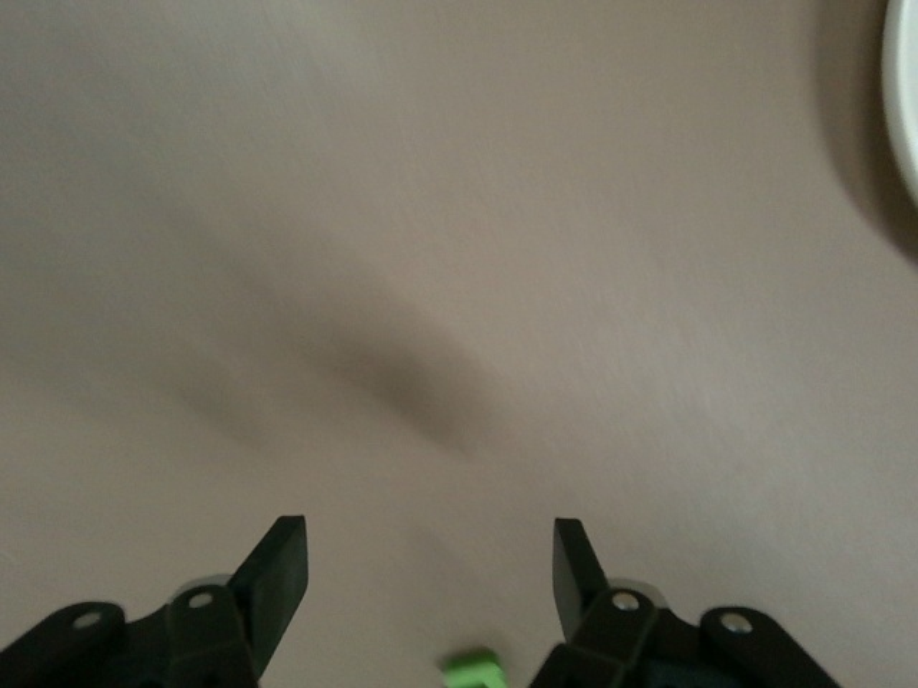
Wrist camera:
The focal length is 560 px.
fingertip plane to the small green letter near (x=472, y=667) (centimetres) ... 5.9
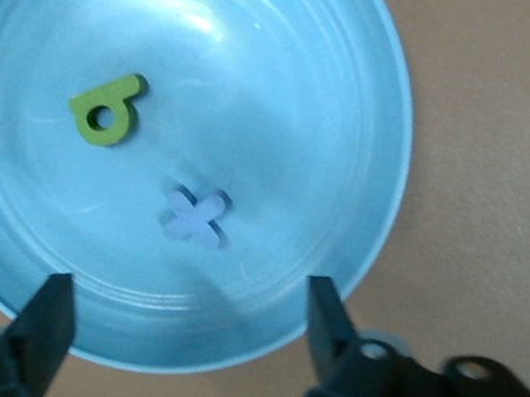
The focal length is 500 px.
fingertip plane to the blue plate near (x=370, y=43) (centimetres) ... 1.9
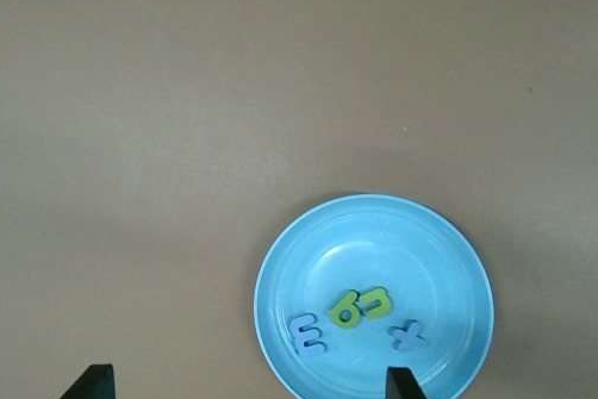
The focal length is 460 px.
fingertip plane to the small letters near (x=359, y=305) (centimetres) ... 24.6
